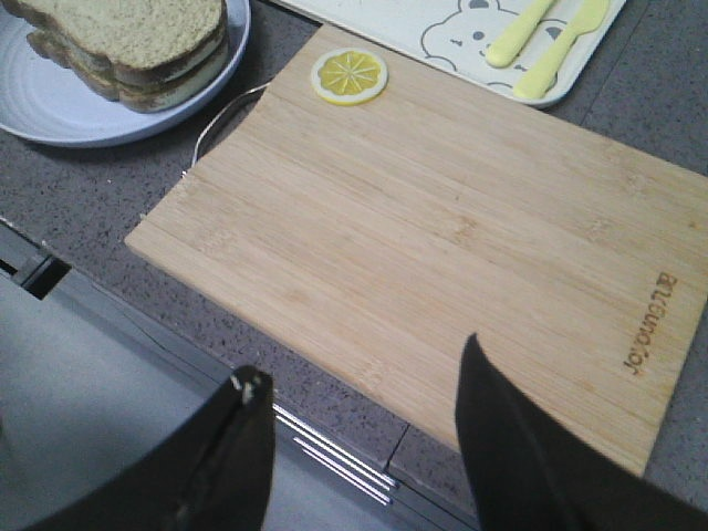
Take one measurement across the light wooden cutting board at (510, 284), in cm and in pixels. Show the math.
Actual span ≈ 32.6 cm
Opposite edges: (201, 160), (685, 355)
Apparent span = √((685 - 201)² + (355 - 160)²) = 522 px
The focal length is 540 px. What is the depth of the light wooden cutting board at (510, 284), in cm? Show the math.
Depth = focal length × actual span / apparent span = 540 × 32.6 / 522 = 33.7 cm
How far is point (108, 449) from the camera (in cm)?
114.0
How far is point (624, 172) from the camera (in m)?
0.36
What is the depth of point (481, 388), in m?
0.10
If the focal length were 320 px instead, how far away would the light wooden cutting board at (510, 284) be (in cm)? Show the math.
Depth = focal length × actual span / apparent span = 320 × 32.6 / 522 = 20.0 cm
